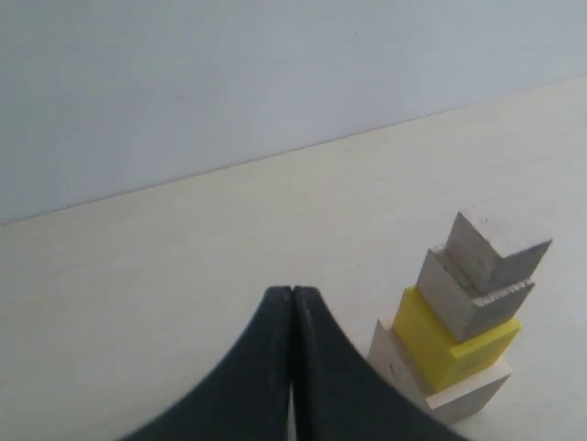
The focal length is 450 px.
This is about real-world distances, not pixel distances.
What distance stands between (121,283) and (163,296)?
0.175ft

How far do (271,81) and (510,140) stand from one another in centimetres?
39.7

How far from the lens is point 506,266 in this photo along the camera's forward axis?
0.268 meters

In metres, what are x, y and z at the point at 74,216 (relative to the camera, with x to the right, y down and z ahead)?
(-0.279, 0.021, 0.585)

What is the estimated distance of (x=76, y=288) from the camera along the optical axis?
1.673 feet

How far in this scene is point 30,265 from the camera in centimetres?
53.1

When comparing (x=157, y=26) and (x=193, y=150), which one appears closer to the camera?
(x=157, y=26)

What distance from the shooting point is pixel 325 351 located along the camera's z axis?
84 mm

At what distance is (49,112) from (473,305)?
45.3 cm

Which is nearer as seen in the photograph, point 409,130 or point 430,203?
point 430,203

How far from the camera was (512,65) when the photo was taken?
2.444ft

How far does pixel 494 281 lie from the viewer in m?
0.277

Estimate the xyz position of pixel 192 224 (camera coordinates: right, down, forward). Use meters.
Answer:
(-0.128, 0.031, 0.580)

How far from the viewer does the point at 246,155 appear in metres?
0.648

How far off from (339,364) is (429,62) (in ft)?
2.154

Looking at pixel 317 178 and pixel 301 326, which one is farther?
pixel 317 178

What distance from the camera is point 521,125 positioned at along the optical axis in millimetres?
737

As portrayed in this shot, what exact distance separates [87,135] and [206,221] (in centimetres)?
17.3

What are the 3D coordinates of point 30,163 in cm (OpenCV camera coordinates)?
(-29.9, -4.2, 52.1)

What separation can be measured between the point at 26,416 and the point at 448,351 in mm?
374

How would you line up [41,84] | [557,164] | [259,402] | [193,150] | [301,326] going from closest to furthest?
1. [259,402]
2. [301,326]
3. [41,84]
4. [193,150]
5. [557,164]

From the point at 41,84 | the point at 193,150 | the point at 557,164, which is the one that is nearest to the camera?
the point at 41,84

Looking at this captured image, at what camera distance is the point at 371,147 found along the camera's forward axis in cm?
69.5
